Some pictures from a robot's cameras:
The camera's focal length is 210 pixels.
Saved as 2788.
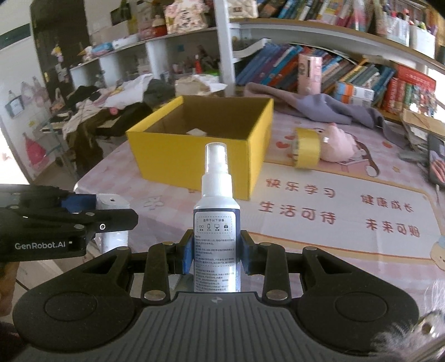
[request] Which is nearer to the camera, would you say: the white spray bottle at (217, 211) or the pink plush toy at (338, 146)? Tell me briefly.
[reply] Pretty sure it's the white spray bottle.
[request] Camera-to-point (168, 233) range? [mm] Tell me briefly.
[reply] Maybe 349 millimetres.
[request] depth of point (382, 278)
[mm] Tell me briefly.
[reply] Its depth is about 207 millimetres.
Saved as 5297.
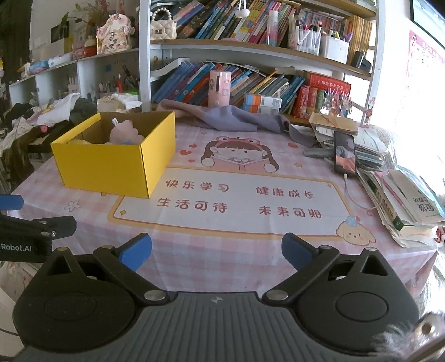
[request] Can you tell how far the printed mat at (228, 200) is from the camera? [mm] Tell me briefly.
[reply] Looks like 413 millimetres.
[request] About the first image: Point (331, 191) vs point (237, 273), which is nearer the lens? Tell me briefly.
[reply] Point (237, 273) is closer.
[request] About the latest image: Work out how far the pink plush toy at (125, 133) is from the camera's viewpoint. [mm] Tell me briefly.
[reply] Somewhere near 484 millimetres.
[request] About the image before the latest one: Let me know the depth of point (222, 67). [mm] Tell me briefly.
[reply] Approximately 703 millimetres.
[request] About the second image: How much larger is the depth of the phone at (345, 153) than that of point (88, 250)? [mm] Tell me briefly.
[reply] Estimated 157 millimetres.
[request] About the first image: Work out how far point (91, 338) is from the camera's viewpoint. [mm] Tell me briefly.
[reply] About 35 millimetres from the camera.
